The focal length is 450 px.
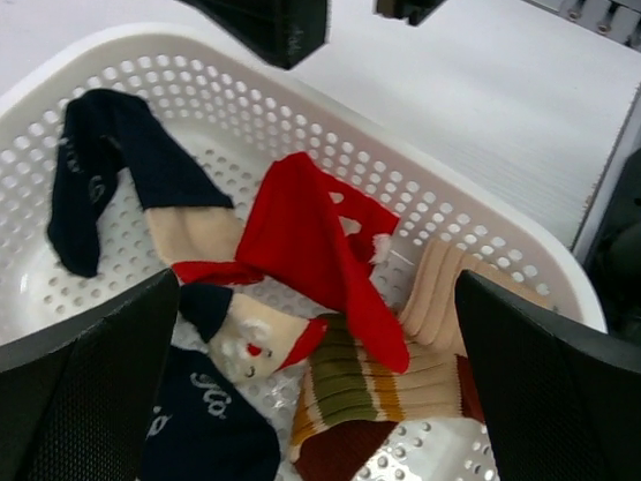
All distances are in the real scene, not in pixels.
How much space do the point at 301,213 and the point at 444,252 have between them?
88 mm

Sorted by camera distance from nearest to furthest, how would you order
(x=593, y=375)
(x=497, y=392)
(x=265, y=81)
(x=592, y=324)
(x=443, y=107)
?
1. (x=593, y=375)
2. (x=497, y=392)
3. (x=592, y=324)
4. (x=265, y=81)
5. (x=443, y=107)

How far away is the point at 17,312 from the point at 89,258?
0.211 feet

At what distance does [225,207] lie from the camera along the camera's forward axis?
311 millimetres

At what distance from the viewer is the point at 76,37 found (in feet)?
1.264

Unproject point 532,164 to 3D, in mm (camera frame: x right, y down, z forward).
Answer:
(164, -59, 347)

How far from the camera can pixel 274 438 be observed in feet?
0.883

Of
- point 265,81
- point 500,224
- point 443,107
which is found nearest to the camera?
point 500,224

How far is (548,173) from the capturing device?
344mm

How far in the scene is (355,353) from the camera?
27.3cm

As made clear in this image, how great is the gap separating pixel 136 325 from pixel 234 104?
222 millimetres

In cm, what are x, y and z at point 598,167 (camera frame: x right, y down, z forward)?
(21.7, -5.7, 34.6)

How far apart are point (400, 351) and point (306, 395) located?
58 millimetres

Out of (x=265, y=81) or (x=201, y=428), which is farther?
(x=265, y=81)

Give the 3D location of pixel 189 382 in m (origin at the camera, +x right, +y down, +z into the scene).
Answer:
(-0.073, 0.079, 0.254)

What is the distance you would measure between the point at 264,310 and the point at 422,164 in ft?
0.384

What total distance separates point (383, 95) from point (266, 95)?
0.409 ft

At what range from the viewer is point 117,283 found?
30.8cm

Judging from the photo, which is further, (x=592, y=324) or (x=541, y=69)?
(x=541, y=69)

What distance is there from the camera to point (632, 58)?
0.383 m

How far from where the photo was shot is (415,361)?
10.42 inches

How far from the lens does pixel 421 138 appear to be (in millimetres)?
353

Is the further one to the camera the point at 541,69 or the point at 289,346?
the point at 541,69
